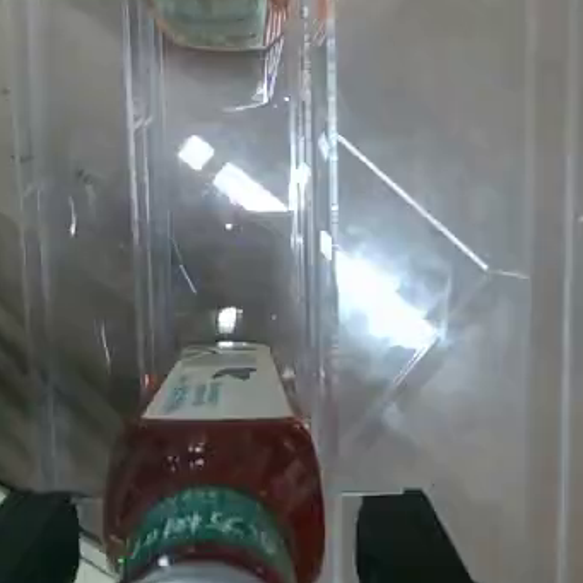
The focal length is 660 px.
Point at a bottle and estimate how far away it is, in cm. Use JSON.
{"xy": [212, 493], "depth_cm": 15.7}
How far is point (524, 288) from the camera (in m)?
0.381
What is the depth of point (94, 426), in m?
0.385
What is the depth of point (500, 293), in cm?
38.1
